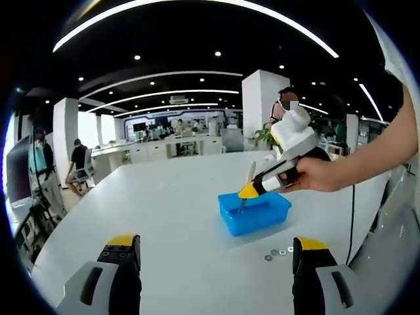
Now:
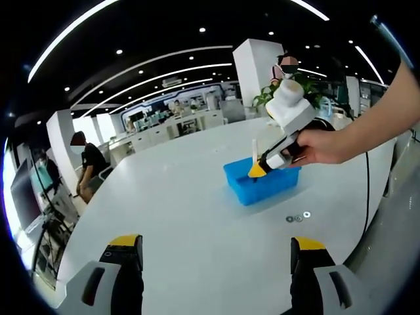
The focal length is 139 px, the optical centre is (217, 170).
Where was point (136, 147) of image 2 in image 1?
[132, 158]
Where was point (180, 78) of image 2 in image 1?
[188, 98]
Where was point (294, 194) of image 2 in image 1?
[281, 229]
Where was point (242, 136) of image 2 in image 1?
[238, 168]
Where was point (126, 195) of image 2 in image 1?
[119, 204]
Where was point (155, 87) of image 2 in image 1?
[162, 102]
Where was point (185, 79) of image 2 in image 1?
[192, 99]
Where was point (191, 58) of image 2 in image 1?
[201, 79]
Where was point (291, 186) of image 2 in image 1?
[279, 222]
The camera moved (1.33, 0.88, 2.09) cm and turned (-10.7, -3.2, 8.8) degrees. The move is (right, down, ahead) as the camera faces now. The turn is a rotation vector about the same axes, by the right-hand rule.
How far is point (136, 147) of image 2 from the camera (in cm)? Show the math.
Match in image 1: (132, 158)
Lens distortion: too large to triangulate
Estimated depth ≈ 236.6 cm
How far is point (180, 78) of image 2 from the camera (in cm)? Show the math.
Match in image 1: (188, 98)
Lens distortion: too large to triangulate
Estimated depth ≈ 431.5 cm
